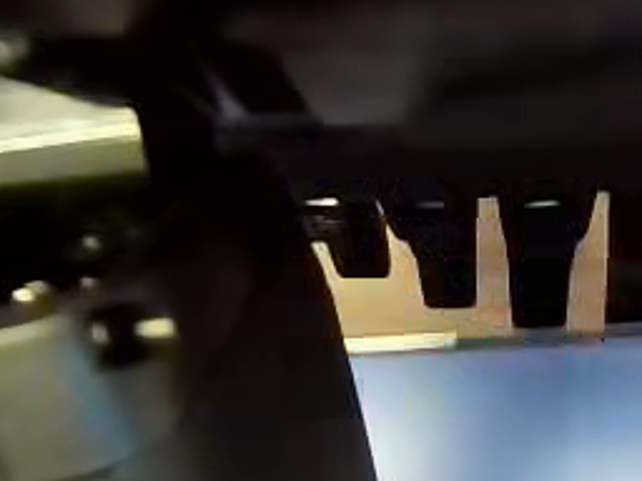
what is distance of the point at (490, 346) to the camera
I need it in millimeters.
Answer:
102 millimeters
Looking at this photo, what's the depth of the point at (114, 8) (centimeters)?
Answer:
5 centimeters
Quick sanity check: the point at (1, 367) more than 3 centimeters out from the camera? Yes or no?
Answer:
yes
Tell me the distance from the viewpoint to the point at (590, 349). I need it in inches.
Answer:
4 inches
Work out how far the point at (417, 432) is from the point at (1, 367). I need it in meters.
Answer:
0.07 meters
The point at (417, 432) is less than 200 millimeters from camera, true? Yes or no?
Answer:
yes
